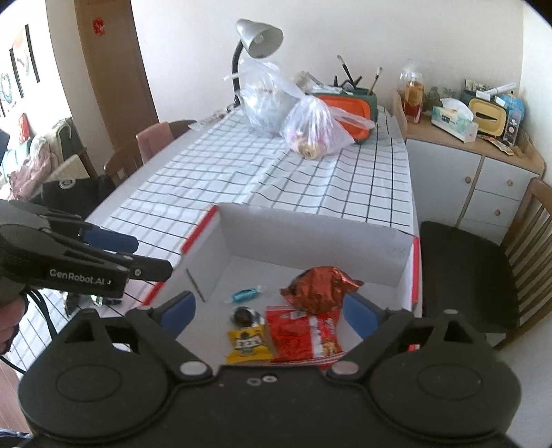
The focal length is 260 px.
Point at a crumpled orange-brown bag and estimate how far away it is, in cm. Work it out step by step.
Position in the image: (318, 289)
Endpoints: (300, 309), (339, 269)
Size in the image = sqrt((339 - 300)**2 + (309 - 269)**2) = 56 px
Real size ~ 6.8 cm
Distance = focal length * real size / size in the image = 260 * 6.8 / 56 = 31.6 cm
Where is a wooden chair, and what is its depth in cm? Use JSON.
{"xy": [482, 275], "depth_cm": 65.4}
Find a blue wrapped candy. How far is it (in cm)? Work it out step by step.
Position in the image: (245, 294)
Endpoints: (229, 299), (265, 290)
Size in the image = sqrt((265 - 229)**2 + (299 - 290)**2) = 37 px
Real size ~ 5.3 cm
Distance = focal length * real size / size in the image = 260 * 5.3 / 37 = 37.2 cm
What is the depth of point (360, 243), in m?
0.315
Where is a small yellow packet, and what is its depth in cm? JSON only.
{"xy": [246, 345], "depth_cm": 28.9}
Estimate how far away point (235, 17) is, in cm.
80.5
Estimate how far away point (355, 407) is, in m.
0.043
